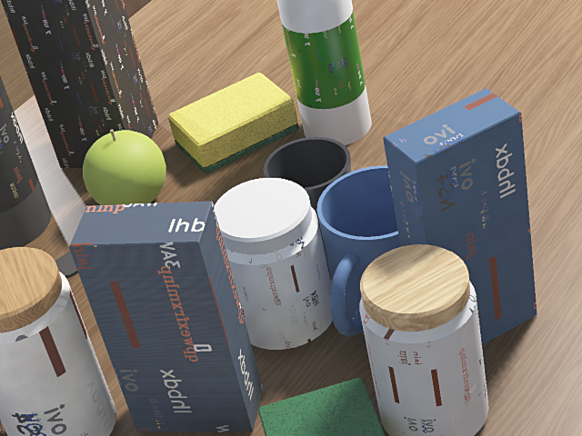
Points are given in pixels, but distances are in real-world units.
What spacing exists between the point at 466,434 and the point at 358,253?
142 millimetres

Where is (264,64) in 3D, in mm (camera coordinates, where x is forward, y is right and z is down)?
(1248, -26, -148)

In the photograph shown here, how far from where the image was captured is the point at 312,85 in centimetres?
108.7

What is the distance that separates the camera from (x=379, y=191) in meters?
0.948

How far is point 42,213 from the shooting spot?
3.598 feet

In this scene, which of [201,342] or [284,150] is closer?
[201,342]

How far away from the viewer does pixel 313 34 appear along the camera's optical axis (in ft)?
3.455

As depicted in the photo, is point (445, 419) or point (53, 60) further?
point (53, 60)

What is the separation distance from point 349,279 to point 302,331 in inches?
2.10

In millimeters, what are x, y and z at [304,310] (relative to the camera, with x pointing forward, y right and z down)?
(915, 9, 65)

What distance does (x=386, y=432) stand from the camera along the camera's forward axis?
862 mm

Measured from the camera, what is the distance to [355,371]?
2.989ft

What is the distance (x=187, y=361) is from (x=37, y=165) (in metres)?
0.397

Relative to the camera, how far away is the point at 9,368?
2.700ft

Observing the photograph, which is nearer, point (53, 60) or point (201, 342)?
point (201, 342)

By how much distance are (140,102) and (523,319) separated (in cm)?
42.0

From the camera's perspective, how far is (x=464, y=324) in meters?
0.782
